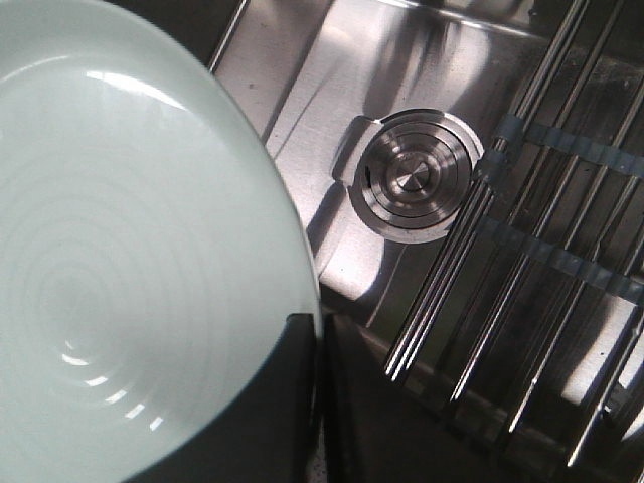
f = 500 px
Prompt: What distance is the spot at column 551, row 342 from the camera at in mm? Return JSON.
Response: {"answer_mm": 350}

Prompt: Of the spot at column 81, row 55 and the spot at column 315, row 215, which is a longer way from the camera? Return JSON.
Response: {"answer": "spot at column 315, row 215"}

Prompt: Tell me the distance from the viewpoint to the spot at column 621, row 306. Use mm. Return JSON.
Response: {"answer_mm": 366}

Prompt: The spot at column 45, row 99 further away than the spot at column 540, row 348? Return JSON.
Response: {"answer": false}

